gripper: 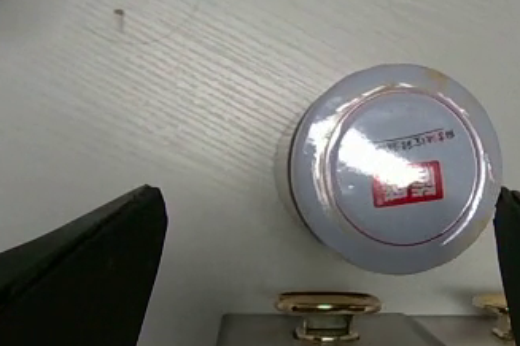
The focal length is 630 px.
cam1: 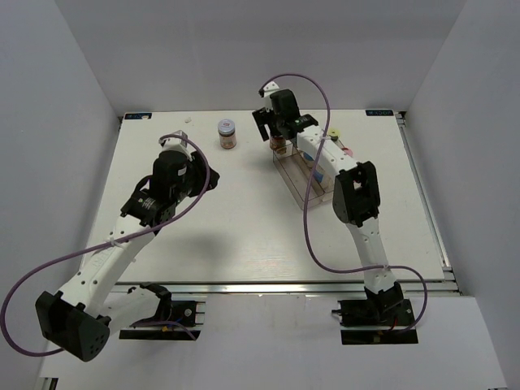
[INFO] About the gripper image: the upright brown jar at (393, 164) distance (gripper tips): 1.3 in
